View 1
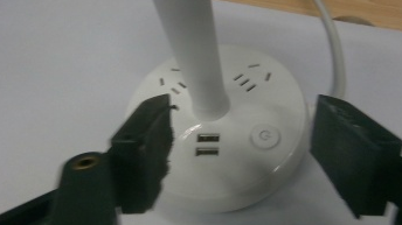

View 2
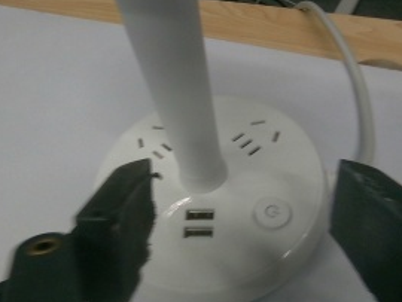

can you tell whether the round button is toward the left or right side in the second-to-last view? right
